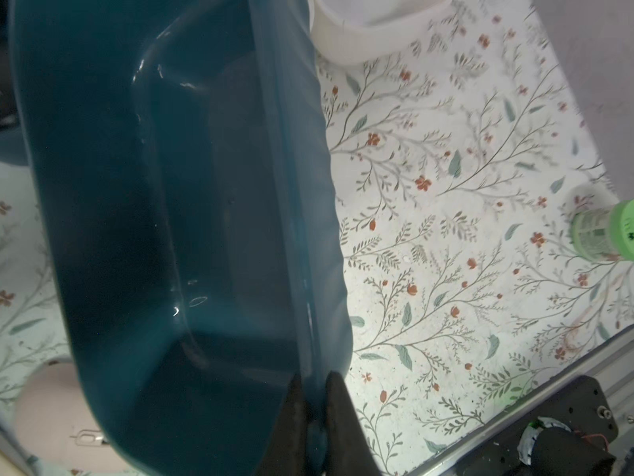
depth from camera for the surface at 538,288 Approximately 330mm
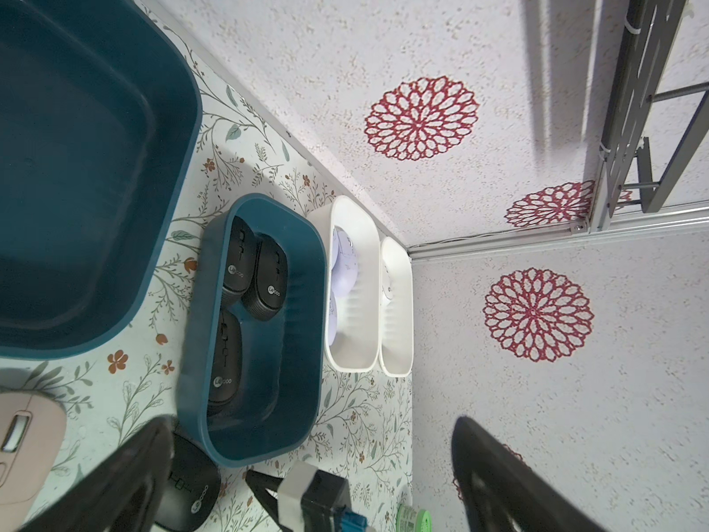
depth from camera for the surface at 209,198 Approximately 320mm
